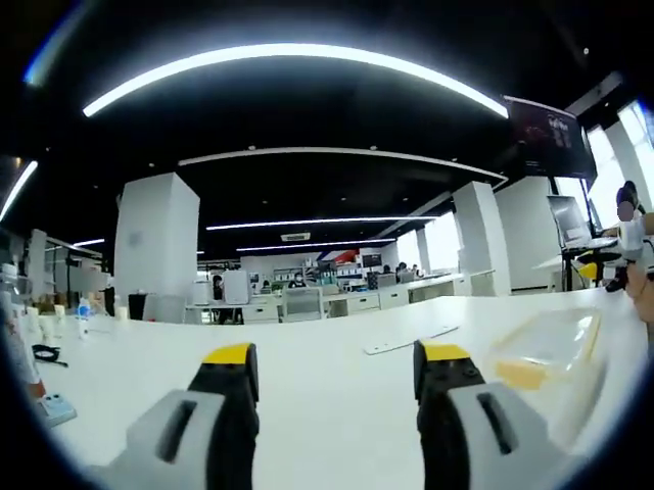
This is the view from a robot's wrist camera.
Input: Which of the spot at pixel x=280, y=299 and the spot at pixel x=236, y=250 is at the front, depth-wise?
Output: the spot at pixel x=280, y=299
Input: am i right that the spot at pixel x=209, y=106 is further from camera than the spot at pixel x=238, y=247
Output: no
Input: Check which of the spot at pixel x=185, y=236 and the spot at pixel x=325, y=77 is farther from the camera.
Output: the spot at pixel x=185, y=236
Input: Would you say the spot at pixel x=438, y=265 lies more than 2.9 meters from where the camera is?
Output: yes
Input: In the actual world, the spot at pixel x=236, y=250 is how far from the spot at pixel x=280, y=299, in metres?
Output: about 3.62 meters
